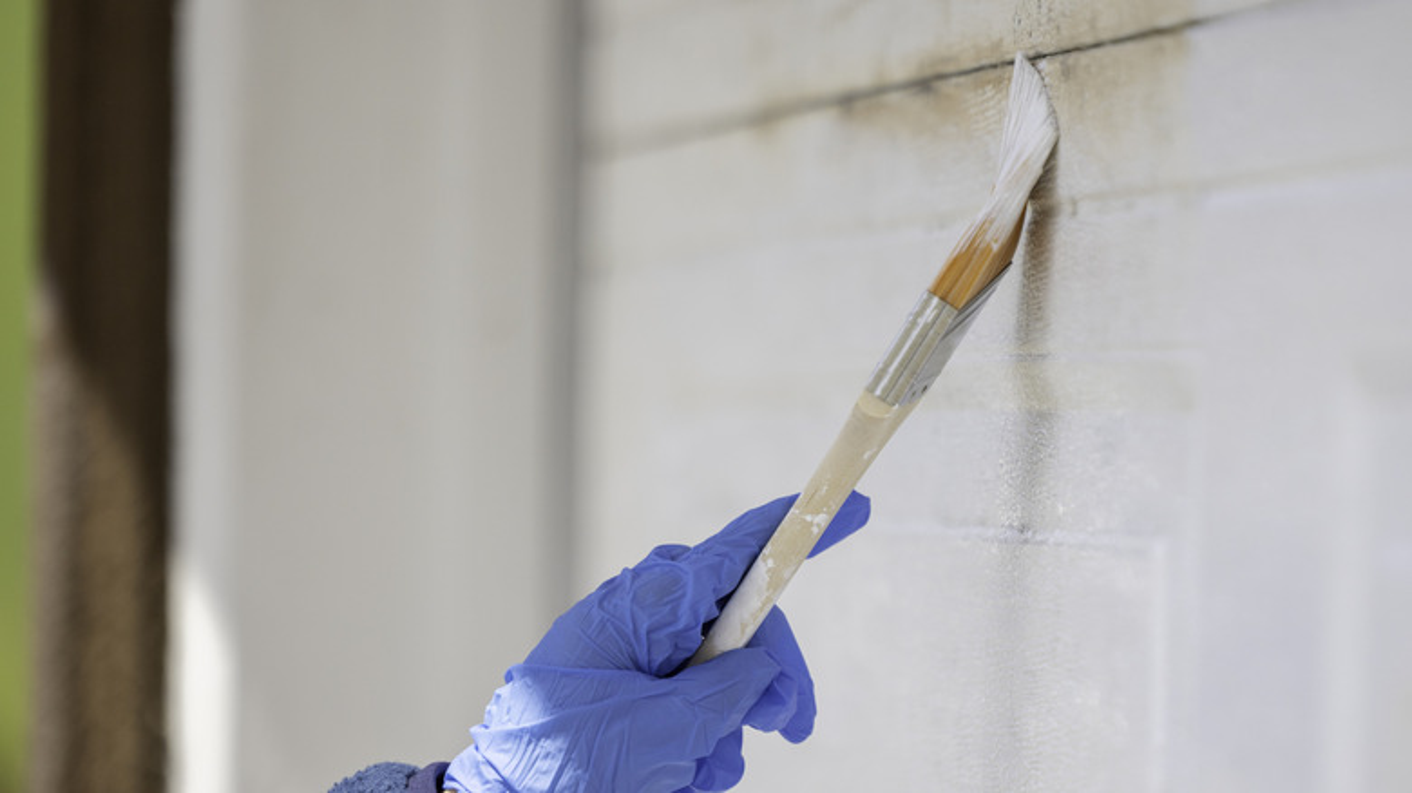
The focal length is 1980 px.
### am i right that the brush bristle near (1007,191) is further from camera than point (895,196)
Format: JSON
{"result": false}

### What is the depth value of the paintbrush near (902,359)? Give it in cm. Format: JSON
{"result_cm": 58}

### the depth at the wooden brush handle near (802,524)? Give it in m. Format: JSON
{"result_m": 0.59}

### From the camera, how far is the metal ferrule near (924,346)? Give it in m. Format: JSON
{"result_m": 0.58}

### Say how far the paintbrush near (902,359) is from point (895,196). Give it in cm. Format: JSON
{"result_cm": 17}

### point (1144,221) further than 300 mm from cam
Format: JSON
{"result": true}

